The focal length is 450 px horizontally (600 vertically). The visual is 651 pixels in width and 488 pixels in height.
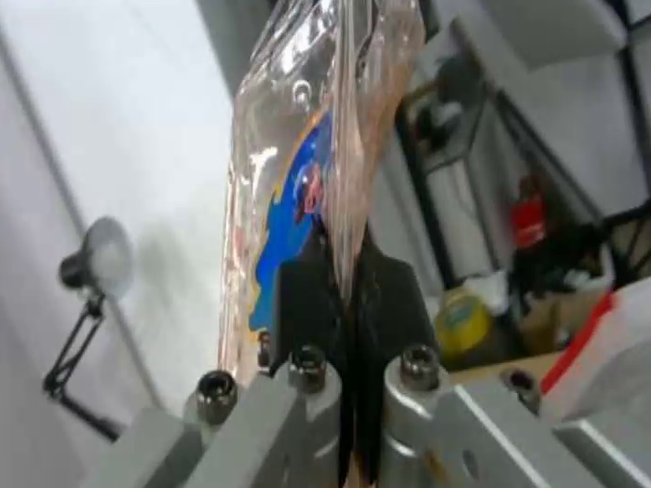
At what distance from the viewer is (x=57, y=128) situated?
101.0 centimetres

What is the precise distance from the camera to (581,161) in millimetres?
2809

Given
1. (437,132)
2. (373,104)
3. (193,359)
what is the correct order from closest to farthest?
(373,104), (193,359), (437,132)

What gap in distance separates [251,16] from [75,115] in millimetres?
435

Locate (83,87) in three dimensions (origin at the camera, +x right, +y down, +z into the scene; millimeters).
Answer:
(-523, -254, 942)

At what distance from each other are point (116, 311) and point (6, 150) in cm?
39.7

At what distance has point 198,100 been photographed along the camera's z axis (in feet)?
2.781

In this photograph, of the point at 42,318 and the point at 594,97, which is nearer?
the point at 42,318

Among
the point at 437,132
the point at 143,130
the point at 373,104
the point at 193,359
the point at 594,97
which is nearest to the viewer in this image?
the point at 373,104

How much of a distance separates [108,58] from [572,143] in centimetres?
269.8

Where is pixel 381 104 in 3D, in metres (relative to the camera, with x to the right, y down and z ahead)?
(0.016, -0.029, 0.128)

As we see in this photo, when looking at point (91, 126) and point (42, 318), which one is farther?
point (42, 318)

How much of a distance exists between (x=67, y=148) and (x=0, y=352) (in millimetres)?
524

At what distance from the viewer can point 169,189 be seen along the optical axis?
37.18 inches

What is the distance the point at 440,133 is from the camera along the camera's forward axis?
2.088 m

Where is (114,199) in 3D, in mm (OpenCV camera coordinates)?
(-491, -77, 1017)

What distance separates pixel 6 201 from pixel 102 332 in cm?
35.4

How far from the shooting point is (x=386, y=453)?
94 mm

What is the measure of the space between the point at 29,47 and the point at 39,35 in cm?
4.5

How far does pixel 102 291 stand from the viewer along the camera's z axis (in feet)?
2.887

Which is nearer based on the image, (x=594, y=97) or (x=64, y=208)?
(x=64, y=208)

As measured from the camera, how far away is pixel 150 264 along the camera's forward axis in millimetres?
1040

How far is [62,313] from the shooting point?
1160 mm
